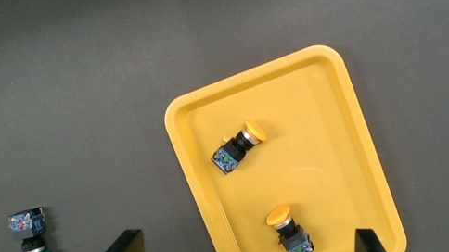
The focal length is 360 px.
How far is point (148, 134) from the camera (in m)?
0.55
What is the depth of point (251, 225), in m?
0.55
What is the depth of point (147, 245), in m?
0.56
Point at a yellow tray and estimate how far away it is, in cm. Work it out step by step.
Location: (315, 165)
Edge pixels: (201, 212), (373, 146)
Span in the image = √((373 - 201)² + (212 - 146)²) = 184 px
Real span ≈ 26.4 cm
Distance from the camera = focal length · real span / span in the image = 360 · 26.4 / 184 = 51.7 cm
